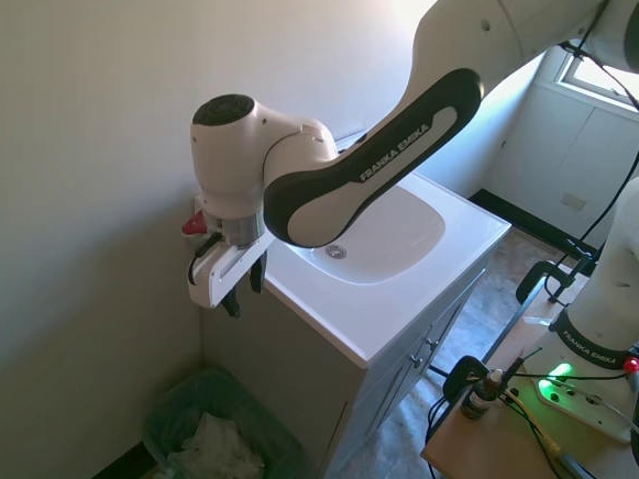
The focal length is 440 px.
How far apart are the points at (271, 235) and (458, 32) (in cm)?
37.9
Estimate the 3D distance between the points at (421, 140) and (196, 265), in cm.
31.0
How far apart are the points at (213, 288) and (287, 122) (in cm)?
23.8
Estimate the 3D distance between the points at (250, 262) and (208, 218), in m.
0.112
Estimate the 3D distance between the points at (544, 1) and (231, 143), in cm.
33.3
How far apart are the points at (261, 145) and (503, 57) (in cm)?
26.8
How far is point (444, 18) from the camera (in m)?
0.436
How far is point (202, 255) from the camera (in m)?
0.560
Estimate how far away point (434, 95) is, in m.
0.421
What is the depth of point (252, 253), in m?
0.654
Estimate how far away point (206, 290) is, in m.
0.581
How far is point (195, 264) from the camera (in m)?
0.558
